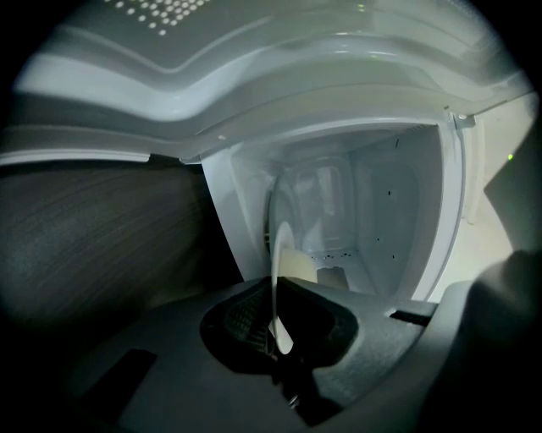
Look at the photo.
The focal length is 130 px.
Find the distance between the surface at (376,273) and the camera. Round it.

approximately 21 centimetres

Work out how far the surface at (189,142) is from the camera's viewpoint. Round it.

approximately 7 centimetres

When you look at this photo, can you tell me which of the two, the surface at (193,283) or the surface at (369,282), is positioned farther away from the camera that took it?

the surface at (369,282)

